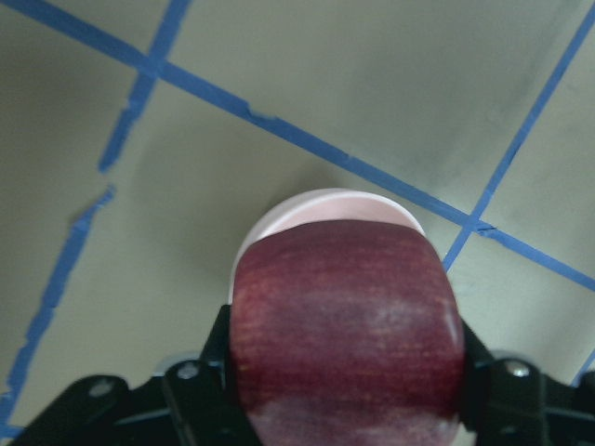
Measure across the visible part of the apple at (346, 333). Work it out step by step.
Actual size ≈ 6.7 cm
Opposite edges: (230, 333), (462, 333)
Size in the image = 462 − 230 = 232 px
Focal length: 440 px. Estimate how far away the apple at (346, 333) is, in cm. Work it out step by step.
Distance = focal length × actual size / size in the image = 440 × 6.7 / 232 = 12.7 cm
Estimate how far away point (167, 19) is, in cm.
21.9
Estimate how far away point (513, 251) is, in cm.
34.9
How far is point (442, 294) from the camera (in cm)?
13.0
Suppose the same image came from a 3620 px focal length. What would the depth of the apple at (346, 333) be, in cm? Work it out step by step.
Distance = focal length × actual size / size in the image = 3620 × 6.7 / 232 = 104.5 cm
